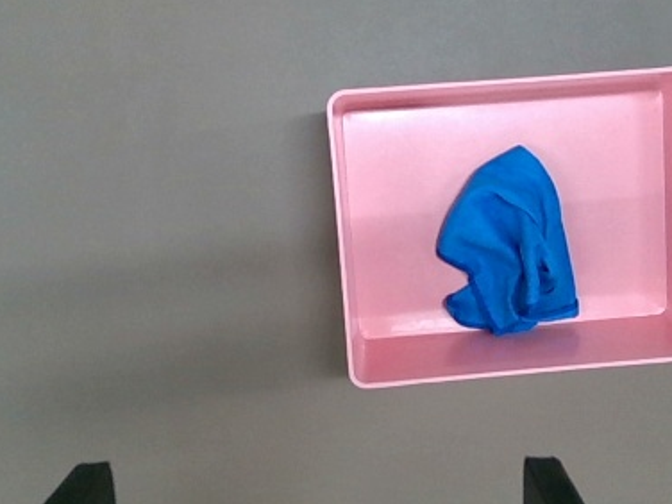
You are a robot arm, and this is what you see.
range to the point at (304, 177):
0.641m
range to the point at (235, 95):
0.628m
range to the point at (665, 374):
0.671m
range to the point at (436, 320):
0.665m
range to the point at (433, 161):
0.637m
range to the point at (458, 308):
0.657m
